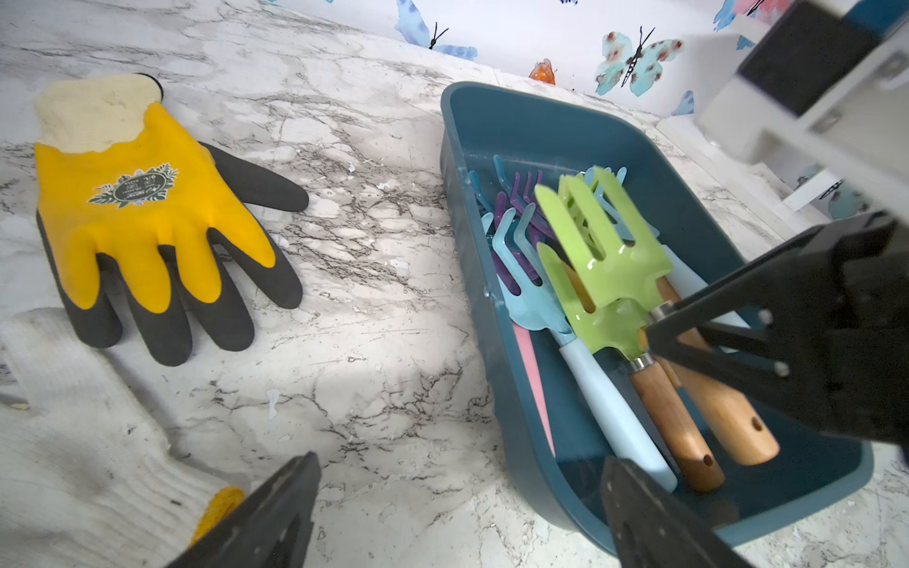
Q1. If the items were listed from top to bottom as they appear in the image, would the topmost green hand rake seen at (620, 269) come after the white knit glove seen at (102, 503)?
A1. no

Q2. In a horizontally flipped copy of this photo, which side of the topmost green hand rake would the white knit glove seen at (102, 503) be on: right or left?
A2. right

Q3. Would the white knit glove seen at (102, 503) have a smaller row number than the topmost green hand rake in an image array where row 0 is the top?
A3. no

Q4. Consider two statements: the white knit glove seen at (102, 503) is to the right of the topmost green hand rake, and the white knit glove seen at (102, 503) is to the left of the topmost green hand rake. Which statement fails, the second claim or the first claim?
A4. the first claim

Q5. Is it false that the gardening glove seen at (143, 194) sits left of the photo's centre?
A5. no

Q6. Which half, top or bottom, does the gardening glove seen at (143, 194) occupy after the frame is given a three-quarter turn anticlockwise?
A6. top

